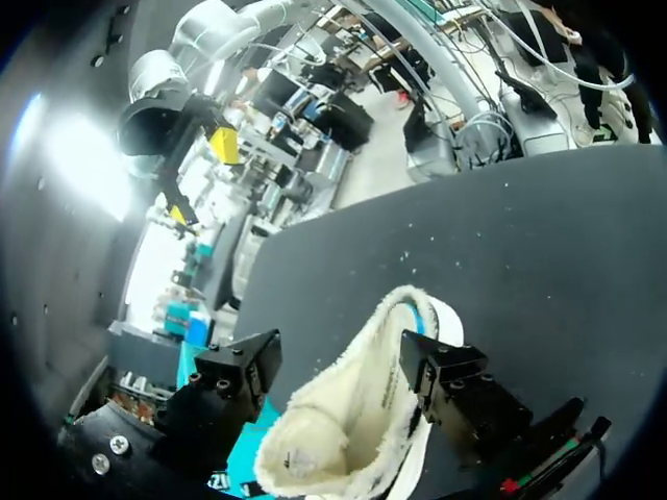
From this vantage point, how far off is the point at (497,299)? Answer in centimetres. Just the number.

14.9

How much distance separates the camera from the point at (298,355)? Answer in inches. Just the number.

12.6

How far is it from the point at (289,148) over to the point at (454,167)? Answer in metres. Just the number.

1.839

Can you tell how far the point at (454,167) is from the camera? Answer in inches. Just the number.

32.9

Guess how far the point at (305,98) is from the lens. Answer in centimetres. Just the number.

180.3

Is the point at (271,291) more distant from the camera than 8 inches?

Yes

